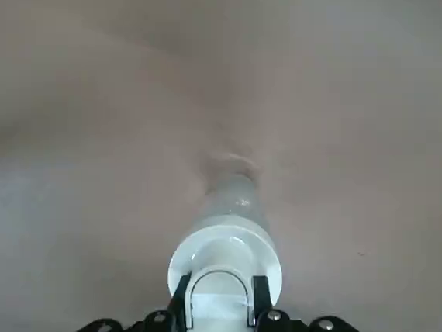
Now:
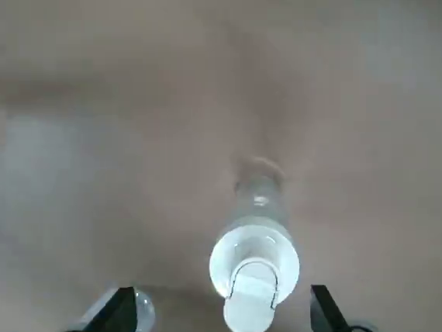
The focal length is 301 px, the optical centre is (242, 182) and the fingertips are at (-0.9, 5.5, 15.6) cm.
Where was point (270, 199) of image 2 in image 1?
[243, 198]
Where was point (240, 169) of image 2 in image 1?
[208, 172]
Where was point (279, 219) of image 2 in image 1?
[248, 215]
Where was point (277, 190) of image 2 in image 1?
[251, 185]
